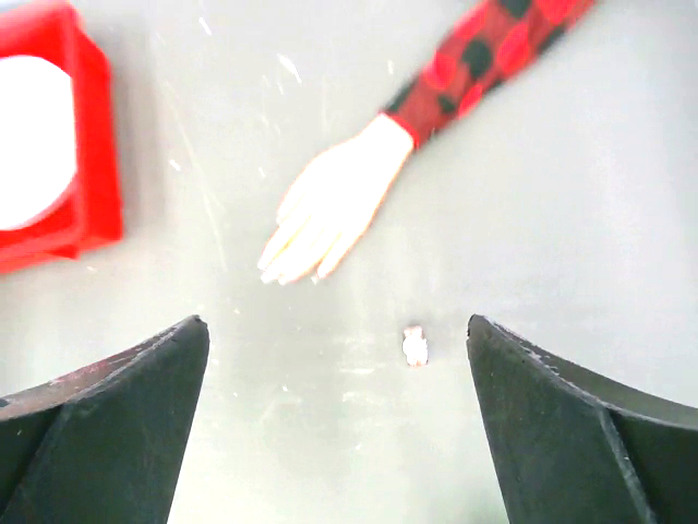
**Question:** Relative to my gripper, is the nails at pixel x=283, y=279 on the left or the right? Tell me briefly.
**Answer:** For alignment with the nails at pixel x=283, y=279, the direction of travel is left.

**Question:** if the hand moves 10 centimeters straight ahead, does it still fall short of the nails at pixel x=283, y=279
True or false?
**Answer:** True

